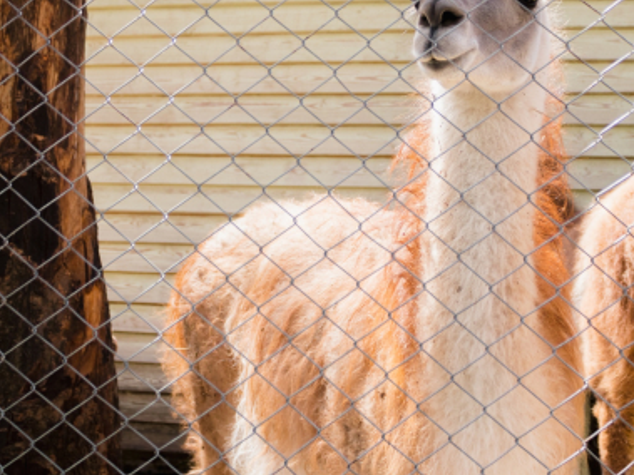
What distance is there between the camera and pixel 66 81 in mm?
2422

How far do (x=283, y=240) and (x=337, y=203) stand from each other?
0.26 m

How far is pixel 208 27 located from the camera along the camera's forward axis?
515 centimetres

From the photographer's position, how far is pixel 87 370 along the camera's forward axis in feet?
8.21

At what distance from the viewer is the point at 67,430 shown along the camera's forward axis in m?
2.48

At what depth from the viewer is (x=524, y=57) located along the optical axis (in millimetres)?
2341

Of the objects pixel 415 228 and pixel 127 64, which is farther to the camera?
pixel 127 64

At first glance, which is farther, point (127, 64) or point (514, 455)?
point (127, 64)

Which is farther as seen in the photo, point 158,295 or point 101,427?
point 158,295

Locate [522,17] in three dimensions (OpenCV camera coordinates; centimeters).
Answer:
(61, -65, 236)

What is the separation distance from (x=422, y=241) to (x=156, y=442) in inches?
136

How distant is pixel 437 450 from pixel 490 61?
1.08 meters

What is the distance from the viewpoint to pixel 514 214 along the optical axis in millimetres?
2259

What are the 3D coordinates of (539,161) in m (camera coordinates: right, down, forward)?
(0.67, -0.23, 2.45)

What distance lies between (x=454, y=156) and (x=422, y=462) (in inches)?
33.5

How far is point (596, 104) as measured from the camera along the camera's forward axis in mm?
4635

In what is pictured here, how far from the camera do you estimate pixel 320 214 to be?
3.19m

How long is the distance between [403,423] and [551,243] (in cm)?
74

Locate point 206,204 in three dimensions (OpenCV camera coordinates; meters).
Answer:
(-0.70, -0.21, 5.20)

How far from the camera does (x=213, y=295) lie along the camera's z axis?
3.36 meters

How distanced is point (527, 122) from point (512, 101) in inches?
3.1
